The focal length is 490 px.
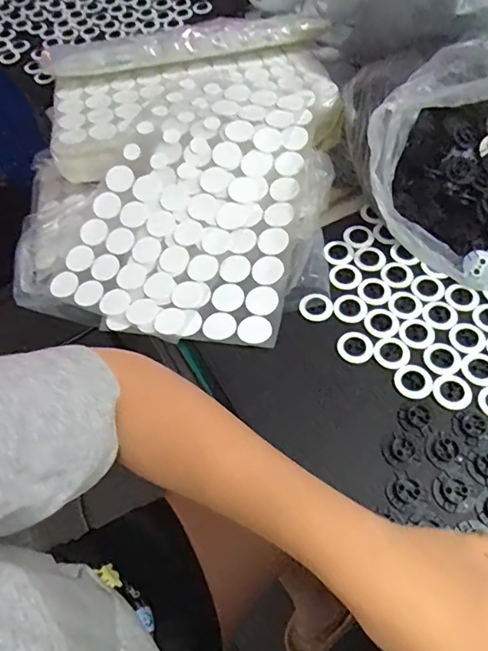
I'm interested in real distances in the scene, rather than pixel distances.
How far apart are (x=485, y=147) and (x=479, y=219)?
7.3 cm

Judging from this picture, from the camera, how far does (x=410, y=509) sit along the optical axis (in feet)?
1.085

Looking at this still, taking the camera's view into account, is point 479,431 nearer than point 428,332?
Yes

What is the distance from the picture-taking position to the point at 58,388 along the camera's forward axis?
0.292 meters

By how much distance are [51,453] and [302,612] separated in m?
0.747

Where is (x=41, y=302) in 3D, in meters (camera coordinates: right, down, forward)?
(-0.205, -0.024, 0.496)

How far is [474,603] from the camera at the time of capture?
0.255 meters

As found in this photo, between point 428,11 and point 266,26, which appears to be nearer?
point 428,11

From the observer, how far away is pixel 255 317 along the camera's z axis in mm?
417

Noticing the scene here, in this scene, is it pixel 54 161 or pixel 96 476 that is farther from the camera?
pixel 54 161

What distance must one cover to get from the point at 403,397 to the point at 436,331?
6.7 cm

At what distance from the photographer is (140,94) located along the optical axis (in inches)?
20.60

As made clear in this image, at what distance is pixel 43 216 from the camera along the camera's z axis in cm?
51.7

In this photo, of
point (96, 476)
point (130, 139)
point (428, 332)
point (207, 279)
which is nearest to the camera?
point (96, 476)

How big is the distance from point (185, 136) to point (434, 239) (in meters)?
0.258

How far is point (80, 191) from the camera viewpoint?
52.5cm

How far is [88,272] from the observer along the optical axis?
0.474 m

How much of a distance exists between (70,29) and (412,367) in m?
0.651

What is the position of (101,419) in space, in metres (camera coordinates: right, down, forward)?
(-0.088, 0.058, 0.303)

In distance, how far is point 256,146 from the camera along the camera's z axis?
47.7cm

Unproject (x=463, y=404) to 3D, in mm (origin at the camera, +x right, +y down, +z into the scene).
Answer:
(165, 59, 366)

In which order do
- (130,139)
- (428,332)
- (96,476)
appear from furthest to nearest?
1. (130,139)
2. (428,332)
3. (96,476)

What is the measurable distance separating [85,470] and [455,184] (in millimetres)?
389
